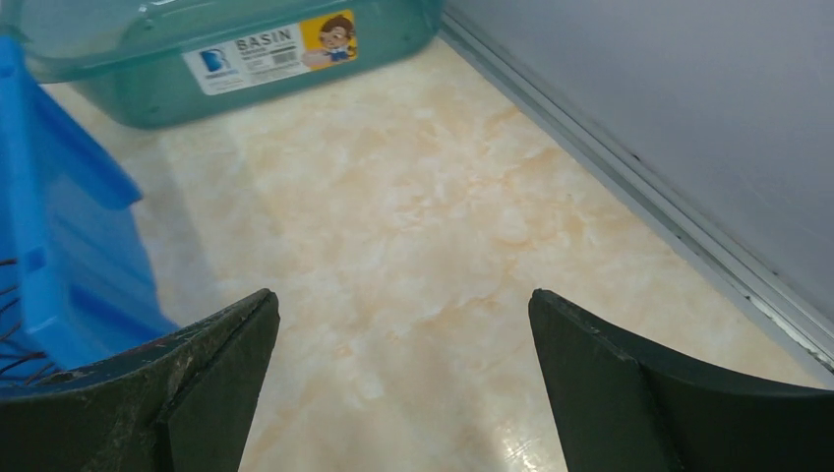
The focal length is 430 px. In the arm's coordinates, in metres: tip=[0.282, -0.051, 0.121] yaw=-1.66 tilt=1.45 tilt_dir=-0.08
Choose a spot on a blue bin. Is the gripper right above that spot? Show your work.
Blue bin: at (79, 305)
Going straight down, the gripper lands at: (425, 380)
Offset right in the image ≈ -0.138 m
Offset up in the image ≈ 0.009 m
Image right, in the arm's axes = (cos(yaw), sin(yaw)) = (cos(-1.66), sin(-1.66)) = (-0.089, -0.996)
Image up, in the arm's axes = (-sin(yaw), cos(yaw)) = (0.996, -0.089)
Move = offset right × image right + offset up × image up = -0.138 × (-0.089, -0.996) + 0.009 × (0.996, -0.089) = (0.021, 0.137) m
Target = tip + move = (0.282, -0.051) + (0.021, 0.137) = (0.303, 0.086) m
Length of the move = √(0.021² + 0.137²) = 0.139 m
Lined up (within 0.02 m)? 0.139 ≥ 0.02, so no
